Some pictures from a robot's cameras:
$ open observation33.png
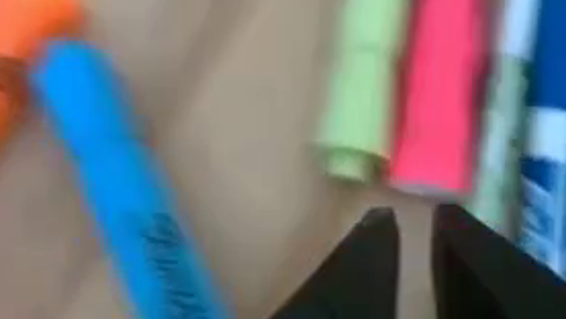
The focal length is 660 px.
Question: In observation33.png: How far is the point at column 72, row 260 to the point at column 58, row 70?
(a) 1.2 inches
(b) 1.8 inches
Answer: b

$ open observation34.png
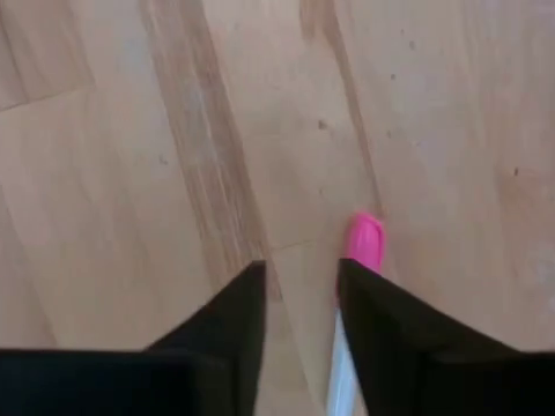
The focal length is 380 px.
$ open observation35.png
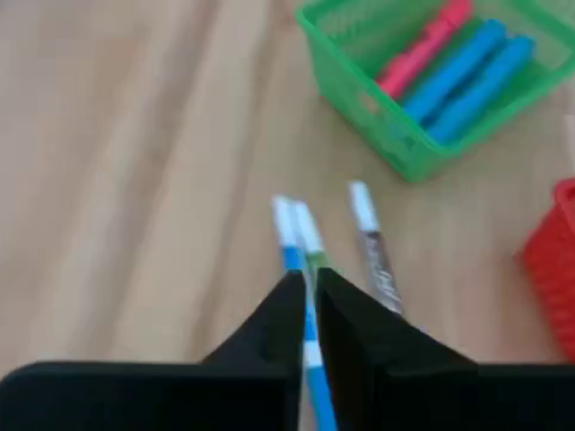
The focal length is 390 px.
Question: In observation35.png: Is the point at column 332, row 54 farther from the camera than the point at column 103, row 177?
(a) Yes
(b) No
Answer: b

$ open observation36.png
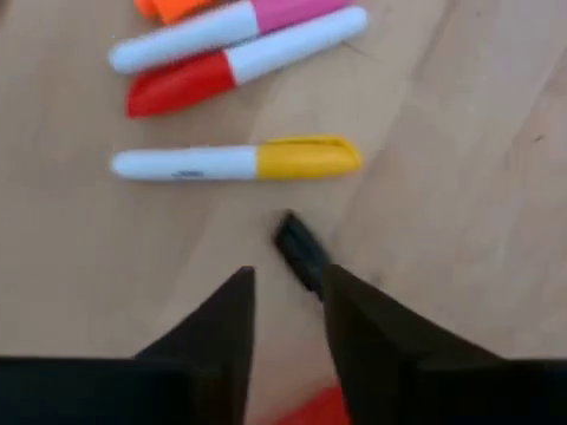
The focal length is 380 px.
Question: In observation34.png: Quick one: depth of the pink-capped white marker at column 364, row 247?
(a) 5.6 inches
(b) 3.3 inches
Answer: a

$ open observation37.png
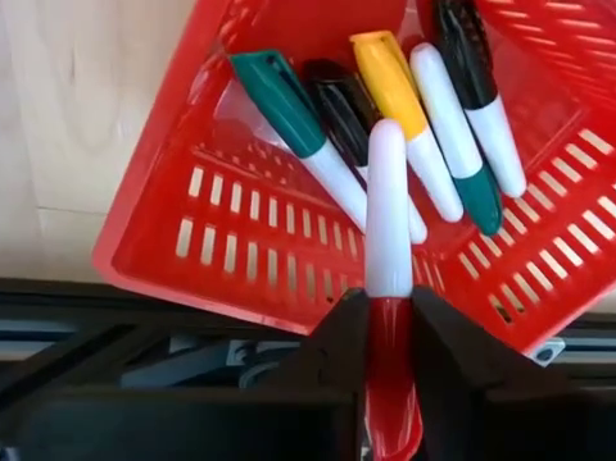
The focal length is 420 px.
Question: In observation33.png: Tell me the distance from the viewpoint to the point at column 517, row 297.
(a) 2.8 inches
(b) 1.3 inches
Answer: a

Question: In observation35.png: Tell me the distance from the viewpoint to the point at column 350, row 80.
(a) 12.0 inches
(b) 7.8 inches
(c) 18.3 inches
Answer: b

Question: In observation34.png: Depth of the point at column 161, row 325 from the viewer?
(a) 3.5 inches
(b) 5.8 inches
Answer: b

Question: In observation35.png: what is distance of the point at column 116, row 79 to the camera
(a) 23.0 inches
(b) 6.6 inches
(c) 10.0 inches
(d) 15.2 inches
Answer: c

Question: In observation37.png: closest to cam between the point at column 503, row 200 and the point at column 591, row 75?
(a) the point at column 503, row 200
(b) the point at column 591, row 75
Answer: b

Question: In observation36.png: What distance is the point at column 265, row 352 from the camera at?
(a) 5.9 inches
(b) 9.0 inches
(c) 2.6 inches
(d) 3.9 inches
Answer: a

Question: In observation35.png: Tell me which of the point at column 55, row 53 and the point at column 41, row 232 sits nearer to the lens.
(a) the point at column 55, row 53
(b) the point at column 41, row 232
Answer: b

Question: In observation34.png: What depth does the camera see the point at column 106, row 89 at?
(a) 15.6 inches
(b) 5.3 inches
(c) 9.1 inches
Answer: b

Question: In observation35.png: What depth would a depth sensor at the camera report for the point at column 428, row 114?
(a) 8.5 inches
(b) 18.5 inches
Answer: a

